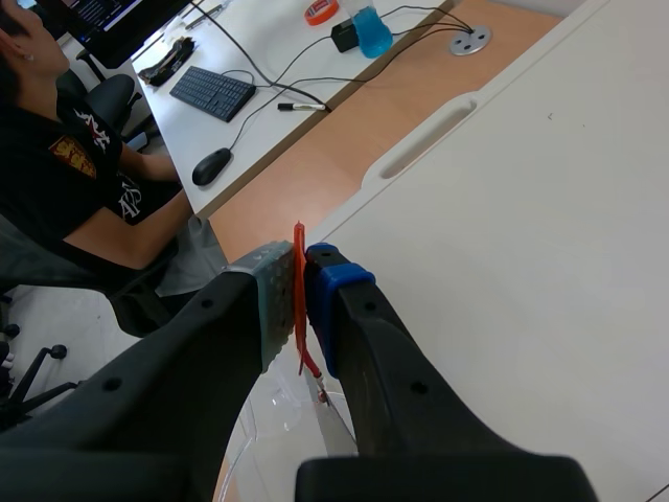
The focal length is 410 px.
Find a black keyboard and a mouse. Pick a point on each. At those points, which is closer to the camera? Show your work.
Black keyboard: at (216, 94), depth ≈ 105.9 cm
Mouse: at (214, 162), depth ≈ 87.9 cm
Compare the depths: 87.9 < 105.9
Answer: mouse
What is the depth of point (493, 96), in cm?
34.2
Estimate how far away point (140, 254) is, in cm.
90.6
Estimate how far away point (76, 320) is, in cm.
215.3
